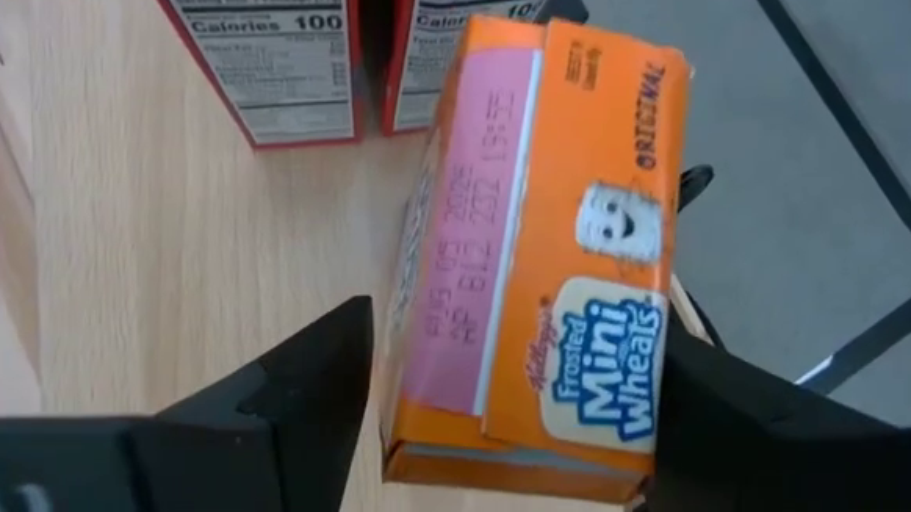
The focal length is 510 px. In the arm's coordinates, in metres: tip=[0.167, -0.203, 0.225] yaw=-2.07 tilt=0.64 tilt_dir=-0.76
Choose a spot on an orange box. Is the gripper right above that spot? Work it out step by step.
Orange box: pixel (450, 246)
Spot straight below the gripper: (484, 318)
Offset right in the image ~ -0.015 m
Offset up in the image ~ 0.007 m
Image right, in the arm's axes = (cos(yaw), sin(yaw)) = (cos(-2.07), sin(-2.07)) = (-0.479, -0.878)
Image up, in the arm's axes = (-sin(yaw), cos(yaw)) = (0.878, -0.479)
Move = offset right * image right + offset up * image up = -0.015 * (-0.479, -0.878) + 0.007 * (0.878, -0.479) = (0.013, 0.010) m
New position = tip + move = (0.167, -0.203) + (0.013, 0.010) = (0.180, -0.193) m
Length of the move = sqrt(0.013**2 + 0.010**2) = 0.016 m
Lined up (within 0.02 m)? 0.016 < 0.02, so yes
